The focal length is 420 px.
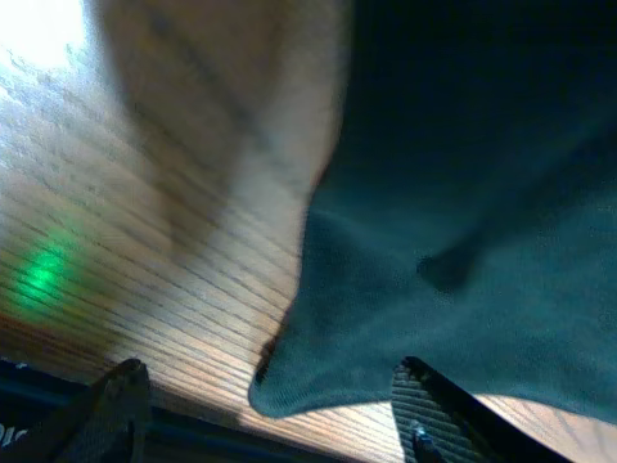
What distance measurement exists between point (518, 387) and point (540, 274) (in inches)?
2.90

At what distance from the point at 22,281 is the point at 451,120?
0.363 feet

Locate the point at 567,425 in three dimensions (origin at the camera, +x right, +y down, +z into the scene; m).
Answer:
(0.143, 0.108, 0.244)

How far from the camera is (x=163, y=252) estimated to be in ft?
0.335

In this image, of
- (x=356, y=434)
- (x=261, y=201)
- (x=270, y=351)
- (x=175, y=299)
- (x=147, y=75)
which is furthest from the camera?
(x=356, y=434)

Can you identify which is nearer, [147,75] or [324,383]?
[147,75]

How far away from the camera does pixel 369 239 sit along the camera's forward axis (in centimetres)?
10.5

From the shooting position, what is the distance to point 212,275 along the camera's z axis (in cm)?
11.1

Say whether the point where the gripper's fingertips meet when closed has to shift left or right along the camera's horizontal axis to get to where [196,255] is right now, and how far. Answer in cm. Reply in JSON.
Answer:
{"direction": "left", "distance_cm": 1.9}

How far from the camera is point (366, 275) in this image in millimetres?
116

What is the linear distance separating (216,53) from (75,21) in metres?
0.022

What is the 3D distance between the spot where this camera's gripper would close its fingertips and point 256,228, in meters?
0.035

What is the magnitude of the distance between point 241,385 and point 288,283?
0.231 feet

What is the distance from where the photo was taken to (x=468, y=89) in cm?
7.8

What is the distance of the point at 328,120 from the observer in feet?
0.262

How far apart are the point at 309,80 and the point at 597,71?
5.2 centimetres

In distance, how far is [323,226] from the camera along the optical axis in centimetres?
10.1

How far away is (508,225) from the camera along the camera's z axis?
4.12 inches

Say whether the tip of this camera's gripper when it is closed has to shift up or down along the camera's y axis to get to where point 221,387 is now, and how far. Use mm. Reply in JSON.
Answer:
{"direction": "down", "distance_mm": 29}

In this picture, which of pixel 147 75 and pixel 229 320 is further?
pixel 229 320

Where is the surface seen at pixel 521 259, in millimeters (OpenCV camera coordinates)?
(55, 7, 114)

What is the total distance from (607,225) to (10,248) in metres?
0.144

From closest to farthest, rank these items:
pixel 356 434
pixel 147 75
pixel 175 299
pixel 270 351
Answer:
1. pixel 147 75
2. pixel 175 299
3. pixel 270 351
4. pixel 356 434

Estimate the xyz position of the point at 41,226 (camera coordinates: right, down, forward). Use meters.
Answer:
(-0.061, -0.001, 0.090)

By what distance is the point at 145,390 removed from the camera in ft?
0.305

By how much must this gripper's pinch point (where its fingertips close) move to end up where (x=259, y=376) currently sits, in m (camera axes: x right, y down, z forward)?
(-0.010, 0.022, 0.065)

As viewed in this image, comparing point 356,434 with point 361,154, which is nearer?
point 361,154
